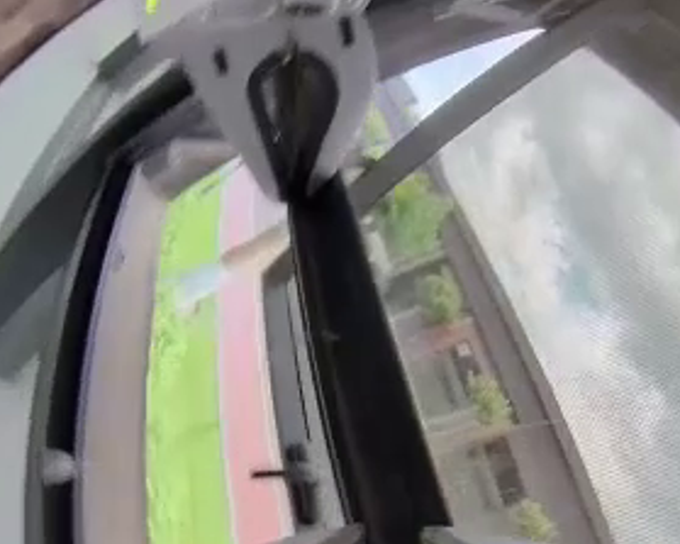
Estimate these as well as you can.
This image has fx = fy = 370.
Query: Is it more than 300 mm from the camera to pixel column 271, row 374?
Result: yes
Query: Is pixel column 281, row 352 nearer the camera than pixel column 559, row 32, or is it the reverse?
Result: pixel column 559, row 32
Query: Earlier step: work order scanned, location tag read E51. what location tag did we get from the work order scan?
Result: E51
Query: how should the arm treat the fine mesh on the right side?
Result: Keep the gripper from pushing or snagging on it, since mesh can tear or stretch.
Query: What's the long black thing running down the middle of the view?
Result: It looks like a black window frame bar.
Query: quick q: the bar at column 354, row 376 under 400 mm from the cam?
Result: yes
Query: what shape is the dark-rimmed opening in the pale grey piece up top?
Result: Teardrop, pointed at the bottom
